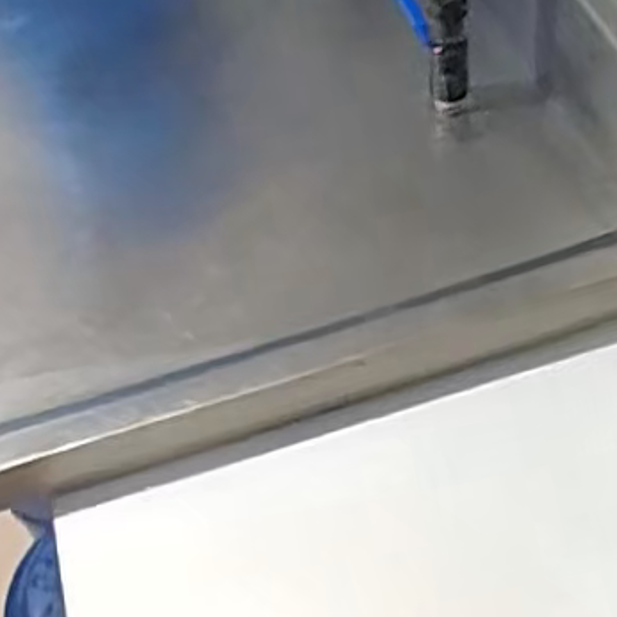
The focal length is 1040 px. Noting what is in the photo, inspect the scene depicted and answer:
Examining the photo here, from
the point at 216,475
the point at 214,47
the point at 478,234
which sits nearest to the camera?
the point at 216,475

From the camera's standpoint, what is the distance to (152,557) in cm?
61.5

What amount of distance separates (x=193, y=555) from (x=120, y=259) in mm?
200

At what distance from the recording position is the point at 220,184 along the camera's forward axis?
718mm

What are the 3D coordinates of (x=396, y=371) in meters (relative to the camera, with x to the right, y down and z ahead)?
(0.053, 0.038, 0.627)

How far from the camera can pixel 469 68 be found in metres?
0.725

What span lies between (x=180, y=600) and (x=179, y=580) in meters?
0.013

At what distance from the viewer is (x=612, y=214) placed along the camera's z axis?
0.656 metres

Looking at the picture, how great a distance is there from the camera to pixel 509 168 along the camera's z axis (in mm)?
706

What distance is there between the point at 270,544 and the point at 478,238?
9.50 inches

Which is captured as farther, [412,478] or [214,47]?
[214,47]

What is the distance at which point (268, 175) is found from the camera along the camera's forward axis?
71.3 centimetres

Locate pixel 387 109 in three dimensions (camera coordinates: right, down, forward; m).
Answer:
(0.055, -0.137, 0.723)

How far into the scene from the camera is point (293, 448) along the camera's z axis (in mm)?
616

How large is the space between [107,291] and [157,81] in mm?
213

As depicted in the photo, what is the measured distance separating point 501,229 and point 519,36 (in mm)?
135

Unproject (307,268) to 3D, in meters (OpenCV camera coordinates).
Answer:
(0.000, -0.025, 0.664)

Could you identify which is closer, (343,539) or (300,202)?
(343,539)

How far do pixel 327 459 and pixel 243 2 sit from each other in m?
0.420

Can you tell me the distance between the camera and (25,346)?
2.115ft

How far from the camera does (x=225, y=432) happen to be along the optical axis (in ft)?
2.011

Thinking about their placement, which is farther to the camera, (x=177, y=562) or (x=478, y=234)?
(x=478, y=234)

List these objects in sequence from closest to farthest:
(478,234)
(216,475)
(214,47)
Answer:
(216,475) < (478,234) < (214,47)
